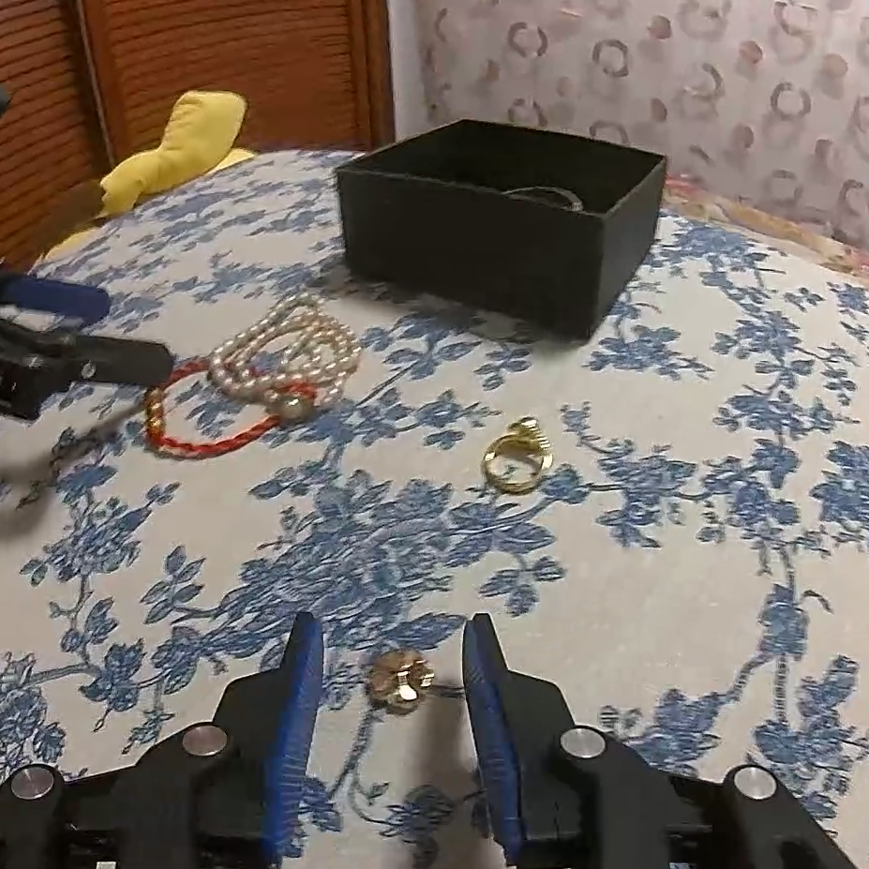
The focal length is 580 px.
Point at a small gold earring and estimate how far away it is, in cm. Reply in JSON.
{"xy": [400, 679], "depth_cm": 13.5}
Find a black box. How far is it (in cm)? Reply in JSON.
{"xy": [499, 219], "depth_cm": 20.7}
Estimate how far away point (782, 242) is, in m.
0.956
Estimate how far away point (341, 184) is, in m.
0.237
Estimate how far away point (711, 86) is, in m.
1.364
